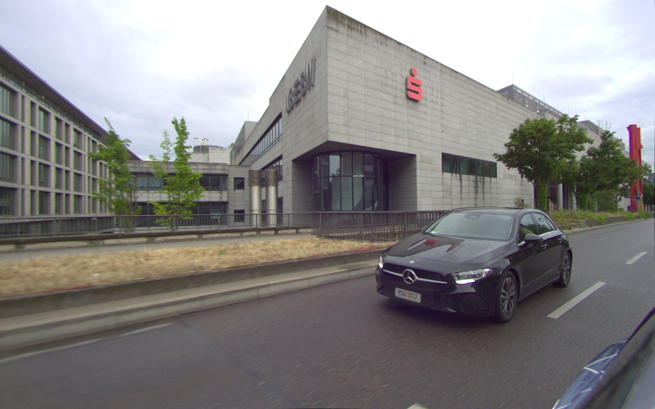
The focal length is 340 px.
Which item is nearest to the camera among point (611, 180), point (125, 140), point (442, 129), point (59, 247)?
point (59, 247)

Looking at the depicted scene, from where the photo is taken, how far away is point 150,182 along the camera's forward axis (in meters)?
43.5

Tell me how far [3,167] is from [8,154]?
1.47 meters

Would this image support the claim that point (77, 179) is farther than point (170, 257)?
Yes

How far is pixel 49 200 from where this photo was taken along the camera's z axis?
158 ft

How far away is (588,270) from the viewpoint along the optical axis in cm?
719

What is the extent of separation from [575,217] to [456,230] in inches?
723

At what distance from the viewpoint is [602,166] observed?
34142 mm

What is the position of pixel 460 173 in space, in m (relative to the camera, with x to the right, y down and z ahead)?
(11.58, -2.18, 28.64)

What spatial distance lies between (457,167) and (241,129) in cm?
4205

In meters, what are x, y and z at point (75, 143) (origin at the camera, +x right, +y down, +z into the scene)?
(-43.27, -9.57, 59.08)

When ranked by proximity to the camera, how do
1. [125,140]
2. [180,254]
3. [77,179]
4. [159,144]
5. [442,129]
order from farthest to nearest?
[77,179] → [442,129] → [159,144] → [125,140] → [180,254]

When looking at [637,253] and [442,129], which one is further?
[442,129]

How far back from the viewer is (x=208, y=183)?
45.6m

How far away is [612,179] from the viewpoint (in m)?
40.6

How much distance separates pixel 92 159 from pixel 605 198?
47.6 m

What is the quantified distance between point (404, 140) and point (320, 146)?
6.40 m

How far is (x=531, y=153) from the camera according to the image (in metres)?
26.0

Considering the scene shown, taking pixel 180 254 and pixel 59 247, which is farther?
pixel 59 247

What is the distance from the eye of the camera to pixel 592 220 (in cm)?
2042

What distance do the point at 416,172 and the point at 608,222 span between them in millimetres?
13174

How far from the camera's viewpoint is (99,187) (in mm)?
17587

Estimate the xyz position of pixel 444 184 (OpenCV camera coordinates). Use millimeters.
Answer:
(9661, -1201, 26971)
